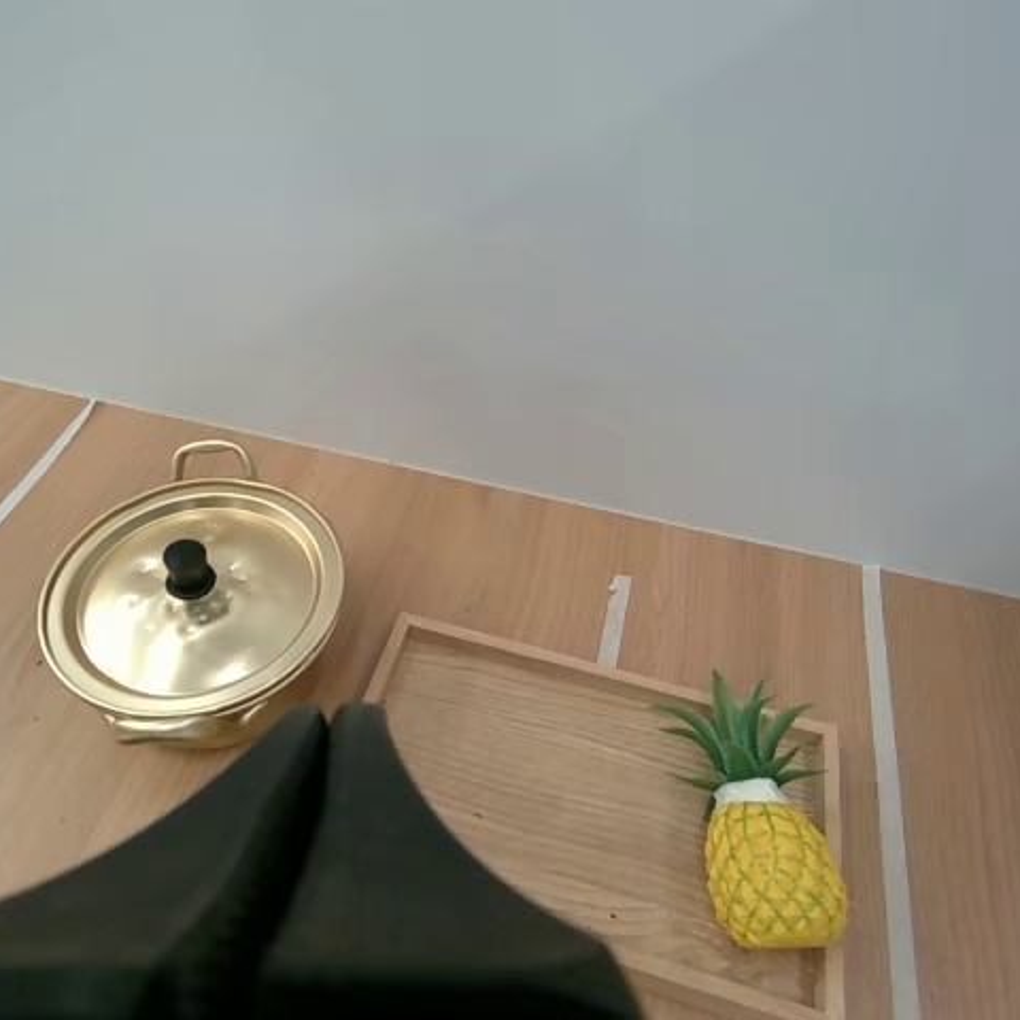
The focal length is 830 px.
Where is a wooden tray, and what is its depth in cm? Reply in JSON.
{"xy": [540, 755], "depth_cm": 46.5}
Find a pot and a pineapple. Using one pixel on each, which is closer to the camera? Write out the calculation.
Pot: pixel (188, 610), depth ≈ 44.8 cm
Pineapple: pixel (776, 891), depth ≈ 36.1 cm
Depths: 36.1 < 44.8
Answer: pineapple
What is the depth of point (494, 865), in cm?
42.2
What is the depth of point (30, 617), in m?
0.54
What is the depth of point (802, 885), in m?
0.36
